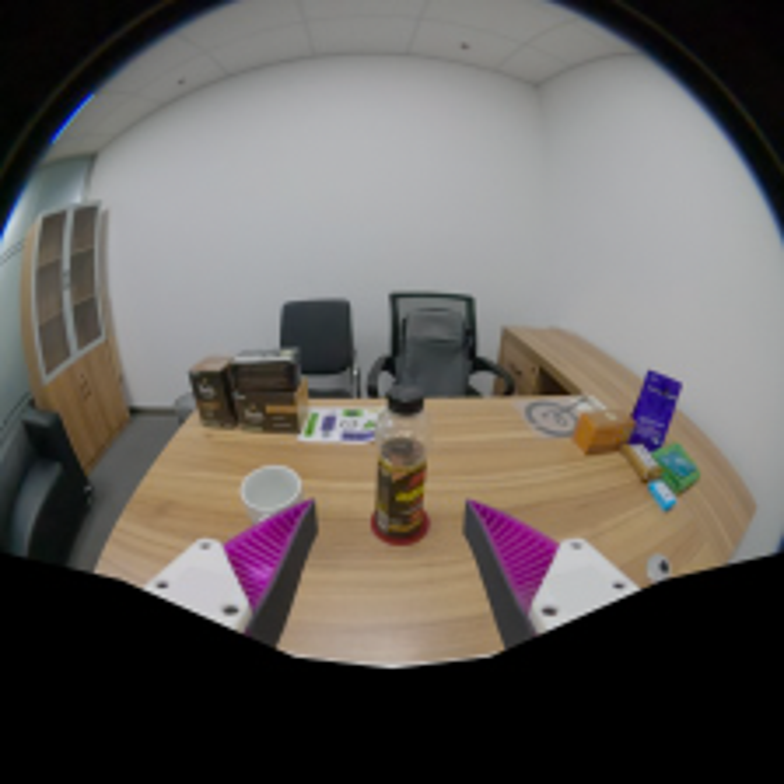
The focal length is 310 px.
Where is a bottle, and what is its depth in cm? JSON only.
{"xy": [404, 428], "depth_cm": 32.3}
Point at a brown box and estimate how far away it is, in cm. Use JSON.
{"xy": [596, 432], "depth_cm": 55.6}
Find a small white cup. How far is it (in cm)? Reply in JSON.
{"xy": [264, 491], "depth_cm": 41.3}
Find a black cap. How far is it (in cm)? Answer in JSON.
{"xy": [400, 397], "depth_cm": 32.2}
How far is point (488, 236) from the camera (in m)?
1.581
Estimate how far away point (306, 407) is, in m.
0.687
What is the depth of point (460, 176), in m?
1.415
